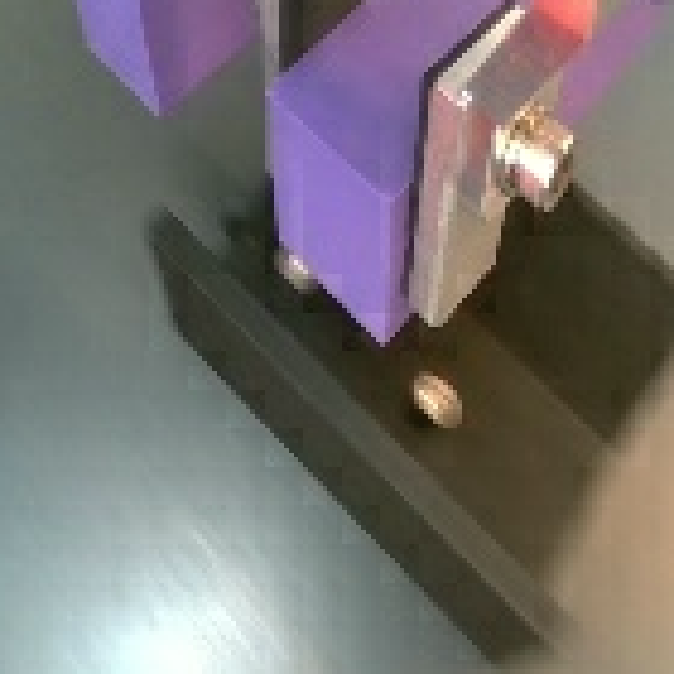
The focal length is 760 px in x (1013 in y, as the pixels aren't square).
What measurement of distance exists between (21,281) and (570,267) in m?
0.164

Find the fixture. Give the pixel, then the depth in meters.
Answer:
(426, 411), 0.214 meters

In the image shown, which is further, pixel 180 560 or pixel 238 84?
pixel 238 84

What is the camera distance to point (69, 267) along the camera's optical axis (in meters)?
0.234

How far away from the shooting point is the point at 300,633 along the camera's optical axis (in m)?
0.205

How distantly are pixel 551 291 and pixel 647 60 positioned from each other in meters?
0.095

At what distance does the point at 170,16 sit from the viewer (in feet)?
0.585

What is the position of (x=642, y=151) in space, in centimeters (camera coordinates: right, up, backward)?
(10.3, 4.7, -25.6)

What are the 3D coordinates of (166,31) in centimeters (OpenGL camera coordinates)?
(-4.0, 5.4, -17.9)

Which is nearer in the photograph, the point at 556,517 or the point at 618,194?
the point at 556,517

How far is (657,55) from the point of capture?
0.268 meters

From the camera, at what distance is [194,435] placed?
0.220m

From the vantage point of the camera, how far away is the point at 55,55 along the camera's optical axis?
0.840 feet

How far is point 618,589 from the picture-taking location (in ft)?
0.698

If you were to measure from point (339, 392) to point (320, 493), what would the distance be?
0.160 feet

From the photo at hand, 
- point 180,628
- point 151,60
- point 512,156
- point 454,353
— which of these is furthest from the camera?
point 454,353

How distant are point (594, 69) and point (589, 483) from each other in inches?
3.44

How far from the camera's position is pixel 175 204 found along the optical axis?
242 millimetres
